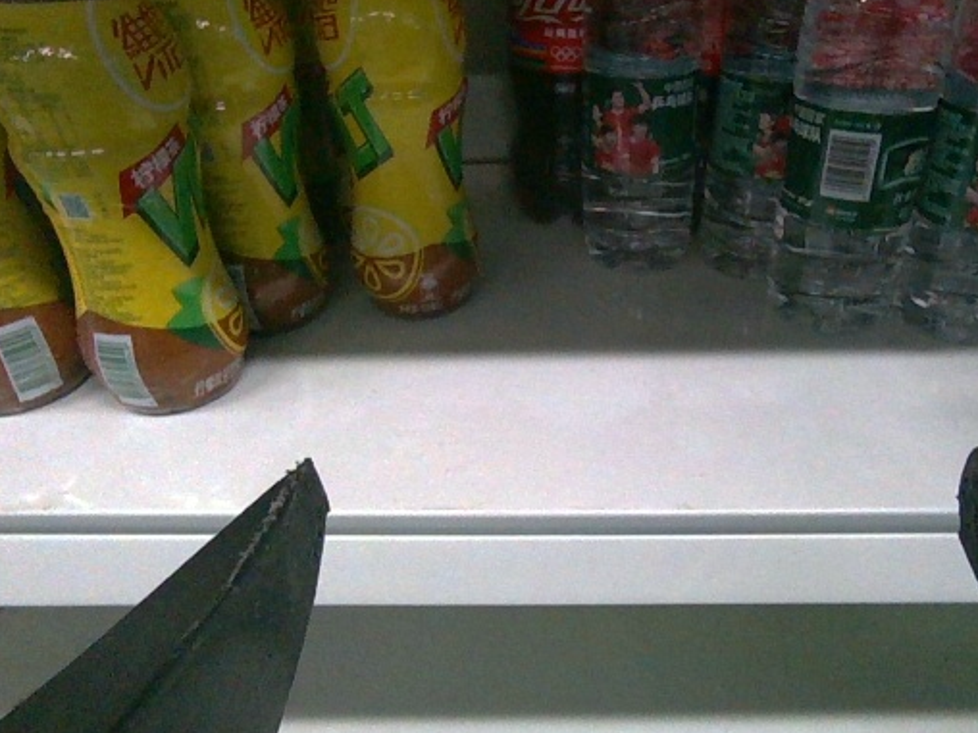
Prompt: How far ahead of the fingertips, along the approach axis, is the cola bottle @ [549, 37]? Use a full sentence.
Response: To be level with the cola bottle @ [549, 37], the gripper must still advance 396 mm.

Prompt: In which direction and by how much should the end effector translate sideways to align with the cola bottle @ [549, 37]? Use a full sentence.
Response: The TCP must translate sideways to align with the cola bottle @ [549, 37], by 17 mm to the left.

